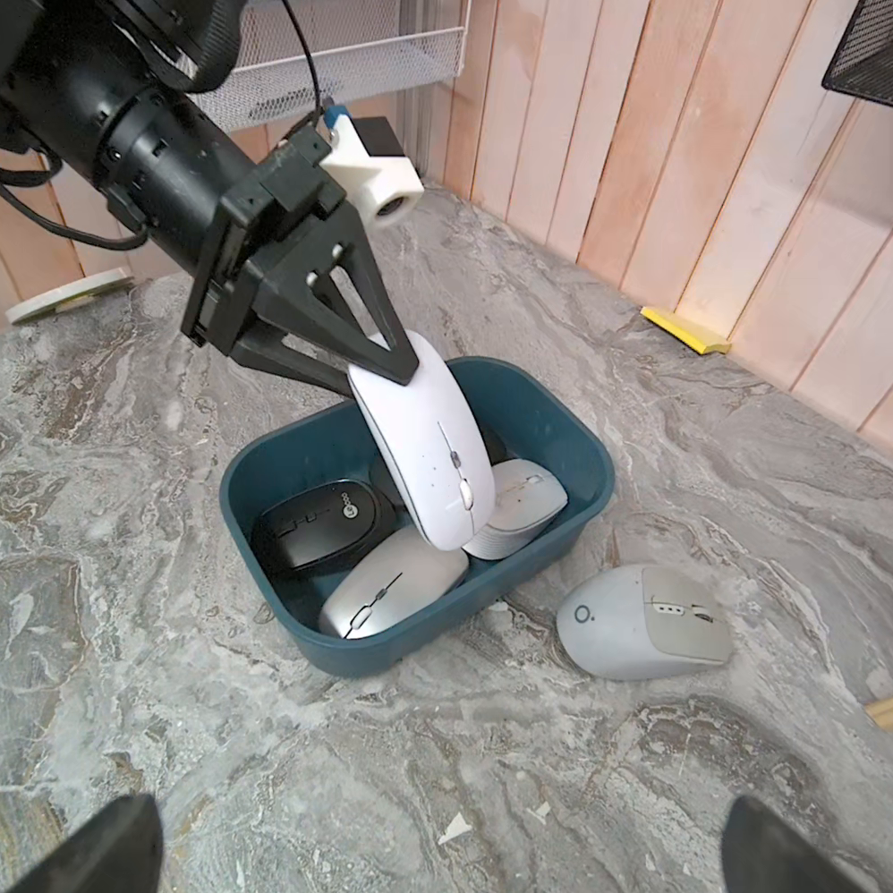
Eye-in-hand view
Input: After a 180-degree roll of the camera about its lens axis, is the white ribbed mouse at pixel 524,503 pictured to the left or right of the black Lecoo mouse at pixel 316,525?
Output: left
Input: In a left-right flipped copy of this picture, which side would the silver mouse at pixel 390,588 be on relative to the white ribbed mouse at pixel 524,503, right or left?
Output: right
